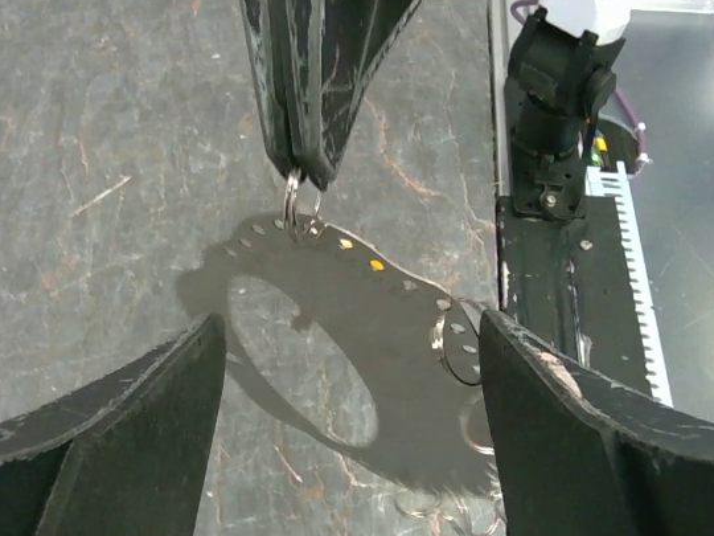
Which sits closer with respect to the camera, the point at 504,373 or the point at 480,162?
the point at 504,373

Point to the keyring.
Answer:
(300,208)

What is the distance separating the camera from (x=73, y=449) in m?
0.070

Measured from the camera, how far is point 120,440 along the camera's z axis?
84 mm

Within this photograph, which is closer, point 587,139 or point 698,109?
point 587,139

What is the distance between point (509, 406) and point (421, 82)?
1.915 ft

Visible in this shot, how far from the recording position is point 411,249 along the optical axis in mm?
527

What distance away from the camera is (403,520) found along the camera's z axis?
0.405 metres

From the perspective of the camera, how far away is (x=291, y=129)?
11.7 centimetres

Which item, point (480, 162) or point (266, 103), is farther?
point (480, 162)

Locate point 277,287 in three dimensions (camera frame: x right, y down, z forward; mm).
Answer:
(-71, 17, 506)

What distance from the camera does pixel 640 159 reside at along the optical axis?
1.896ft

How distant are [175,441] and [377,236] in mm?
434

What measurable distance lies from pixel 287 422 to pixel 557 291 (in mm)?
255

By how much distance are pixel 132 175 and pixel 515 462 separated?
1.795ft

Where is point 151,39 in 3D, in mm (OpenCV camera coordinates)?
(-256, -284, 699)

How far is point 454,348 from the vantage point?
47.3 centimetres

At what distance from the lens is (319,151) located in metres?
0.119
